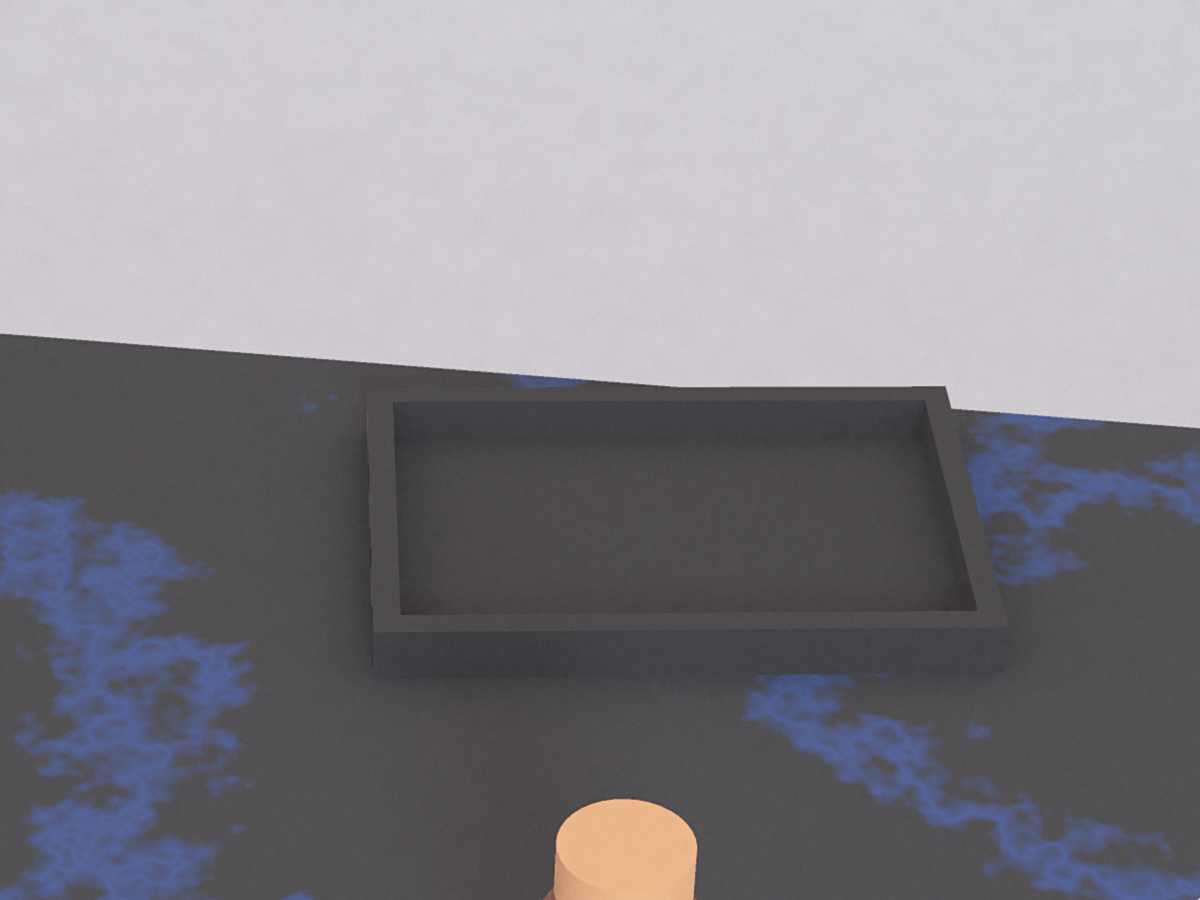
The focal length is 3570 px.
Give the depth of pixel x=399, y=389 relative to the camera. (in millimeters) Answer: 1053 mm
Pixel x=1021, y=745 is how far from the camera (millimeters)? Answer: 955 mm
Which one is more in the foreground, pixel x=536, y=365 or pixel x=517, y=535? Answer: pixel x=517, y=535
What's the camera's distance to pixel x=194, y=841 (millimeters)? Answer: 909 mm
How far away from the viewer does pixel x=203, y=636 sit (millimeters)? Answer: 979 mm
